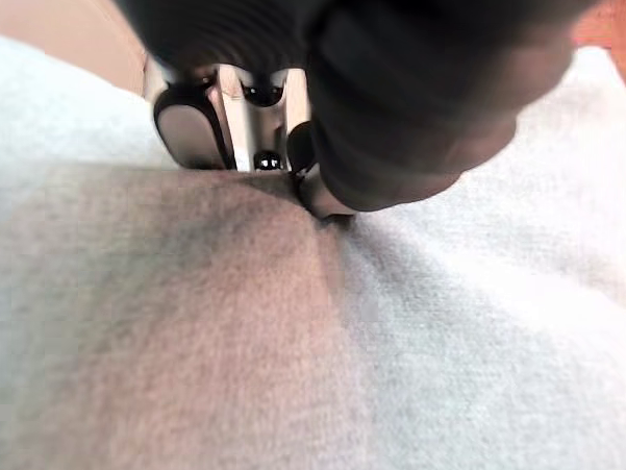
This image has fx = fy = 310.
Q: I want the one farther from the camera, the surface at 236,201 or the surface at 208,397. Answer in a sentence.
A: Of the surface at 236,201 and the surface at 208,397, the one sitting further away is the surface at 236,201.
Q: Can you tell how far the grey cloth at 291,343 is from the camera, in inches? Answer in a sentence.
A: The camera sees the grey cloth at 291,343 at a depth of 3.7 in.
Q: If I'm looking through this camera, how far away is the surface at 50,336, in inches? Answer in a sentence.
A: By my estimate, the surface at 50,336 is 3.3 in from the camera.
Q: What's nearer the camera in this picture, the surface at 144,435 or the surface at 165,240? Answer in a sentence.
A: Of the surface at 165,240 and the surface at 144,435, the one nearer the lens is the surface at 144,435.
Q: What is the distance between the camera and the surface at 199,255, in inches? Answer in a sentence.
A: The distance between the lens and the surface at 199,255 is 3.9 in.
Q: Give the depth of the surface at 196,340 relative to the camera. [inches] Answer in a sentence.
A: The surface at 196,340 sits 3.5 in from the camera.
